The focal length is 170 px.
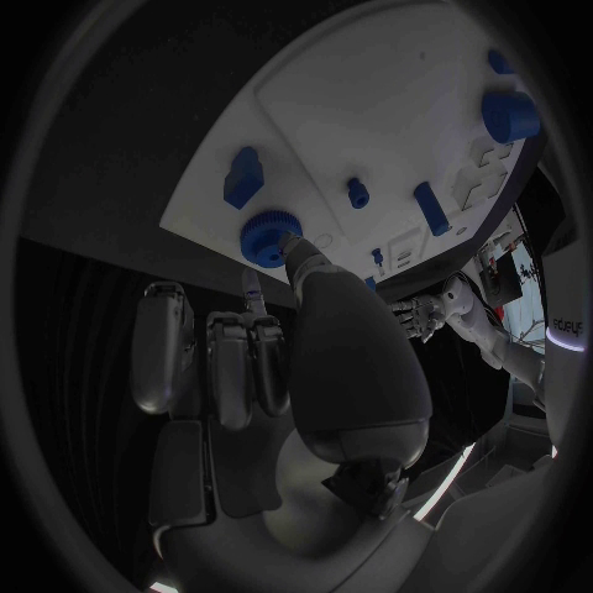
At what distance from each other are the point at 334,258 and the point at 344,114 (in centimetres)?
16.8

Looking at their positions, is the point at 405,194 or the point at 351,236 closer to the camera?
the point at 405,194

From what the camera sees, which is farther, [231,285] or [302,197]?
[231,285]

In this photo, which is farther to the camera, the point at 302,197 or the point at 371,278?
the point at 371,278

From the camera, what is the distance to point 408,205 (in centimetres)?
12.9

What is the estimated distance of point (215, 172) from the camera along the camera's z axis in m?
0.091

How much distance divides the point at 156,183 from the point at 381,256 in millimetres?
266

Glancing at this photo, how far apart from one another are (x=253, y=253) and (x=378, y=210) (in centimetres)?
12.1

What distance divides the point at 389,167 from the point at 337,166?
0.042 meters

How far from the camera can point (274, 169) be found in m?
0.101

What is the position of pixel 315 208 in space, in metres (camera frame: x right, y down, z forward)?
(0.021, -0.062, 0.140)

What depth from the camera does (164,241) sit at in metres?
0.133

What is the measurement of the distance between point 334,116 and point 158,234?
0.529 ft

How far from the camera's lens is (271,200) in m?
0.124

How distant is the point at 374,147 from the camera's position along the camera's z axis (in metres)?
0.081

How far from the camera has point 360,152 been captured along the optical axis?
3.31 inches

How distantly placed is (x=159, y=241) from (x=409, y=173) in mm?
228

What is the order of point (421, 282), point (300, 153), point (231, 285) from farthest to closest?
point (421, 282) > point (231, 285) > point (300, 153)

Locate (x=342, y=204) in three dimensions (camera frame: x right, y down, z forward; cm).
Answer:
(4.0, -5.8, 12.1)

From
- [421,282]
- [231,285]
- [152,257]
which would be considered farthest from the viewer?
[421,282]

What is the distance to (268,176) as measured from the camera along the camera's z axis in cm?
10.4

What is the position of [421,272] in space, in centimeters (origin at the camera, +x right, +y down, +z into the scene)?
(37.0, -5.3, 38.8)

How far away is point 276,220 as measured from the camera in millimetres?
130
